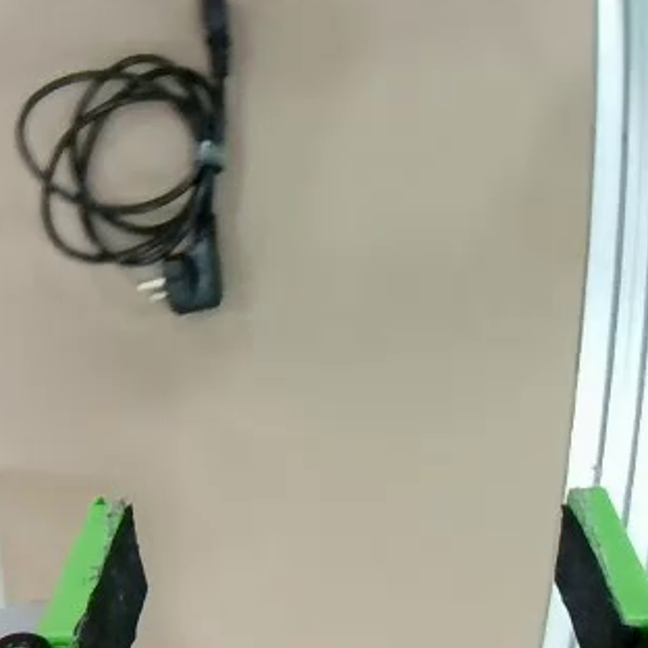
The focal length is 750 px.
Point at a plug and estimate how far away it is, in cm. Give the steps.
Position in the image: (190, 283)
Opposite edges: (176, 252), (222, 295)
Size in the image = √((222 − 176)² + (295 − 252)²) = 63 px
Physical size ≈ 3.7 cm
Depth = focal length × physical size ÷ size in the image = 750 × 3.7 ÷ 63 = 44.0 cm
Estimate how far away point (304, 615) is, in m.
0.450
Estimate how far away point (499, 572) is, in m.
0.452
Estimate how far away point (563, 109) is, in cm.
46.6
